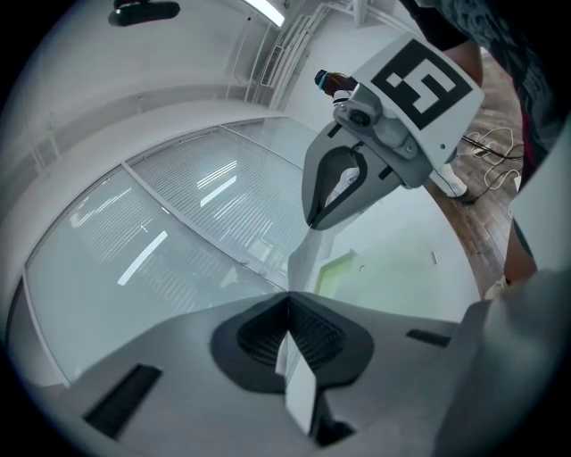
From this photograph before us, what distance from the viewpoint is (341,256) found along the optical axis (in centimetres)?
54.7

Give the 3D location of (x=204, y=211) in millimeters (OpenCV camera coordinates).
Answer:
(-463, -80, 692)

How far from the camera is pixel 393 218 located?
0.452 meters

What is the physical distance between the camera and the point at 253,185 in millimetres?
956

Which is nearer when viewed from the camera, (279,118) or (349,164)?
(349,164)

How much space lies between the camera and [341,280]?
499 millimetres

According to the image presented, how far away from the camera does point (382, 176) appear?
107 mm

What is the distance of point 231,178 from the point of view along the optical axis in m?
0.908

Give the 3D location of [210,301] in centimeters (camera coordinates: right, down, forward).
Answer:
(-31.9, 31.4, 47.5)

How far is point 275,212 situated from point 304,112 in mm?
3772

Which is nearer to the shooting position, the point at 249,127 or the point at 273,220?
the point at 273,220

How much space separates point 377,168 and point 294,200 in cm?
93.5

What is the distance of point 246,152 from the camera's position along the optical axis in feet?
3.892

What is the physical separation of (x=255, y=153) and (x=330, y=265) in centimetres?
122.8

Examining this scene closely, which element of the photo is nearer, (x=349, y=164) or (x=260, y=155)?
(x=349, y=164)

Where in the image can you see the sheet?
(307, 259)

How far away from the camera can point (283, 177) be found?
115.3cm

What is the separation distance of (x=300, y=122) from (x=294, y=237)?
3587 mm
